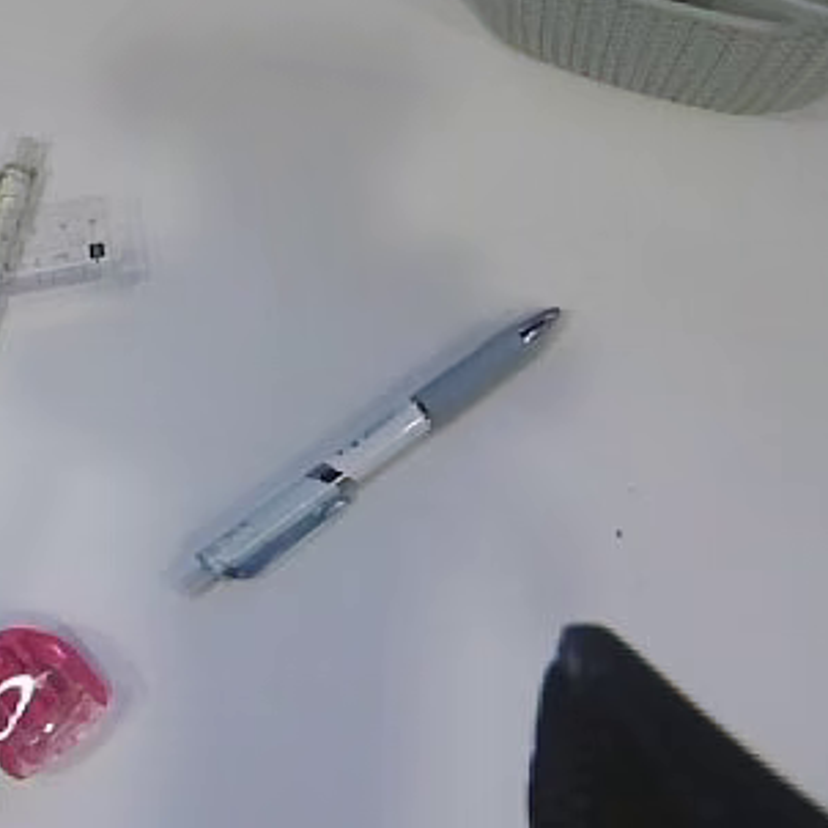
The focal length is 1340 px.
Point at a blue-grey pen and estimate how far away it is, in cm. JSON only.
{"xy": [313, 500], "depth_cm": 41.5}
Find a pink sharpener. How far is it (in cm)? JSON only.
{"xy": [39, 686], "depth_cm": 40.0}
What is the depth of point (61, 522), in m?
0.431
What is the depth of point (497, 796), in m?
0.396
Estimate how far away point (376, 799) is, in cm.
40.0
